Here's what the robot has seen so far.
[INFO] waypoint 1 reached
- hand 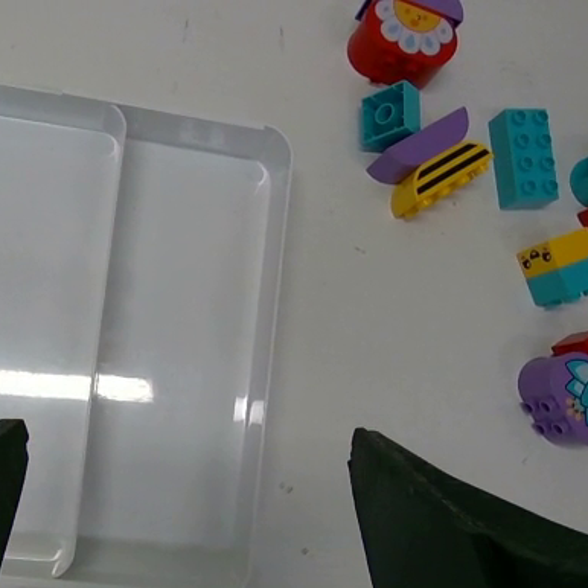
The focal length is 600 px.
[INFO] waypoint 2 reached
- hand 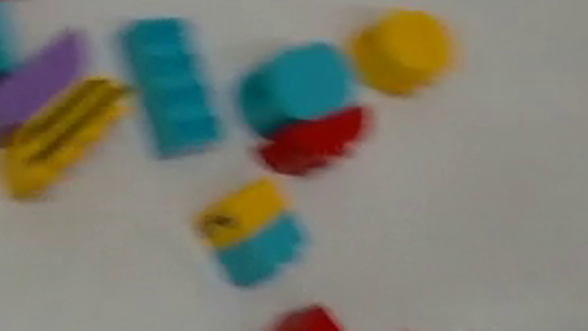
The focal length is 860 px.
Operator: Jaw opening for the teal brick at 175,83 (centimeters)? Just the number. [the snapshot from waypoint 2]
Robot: 3.2
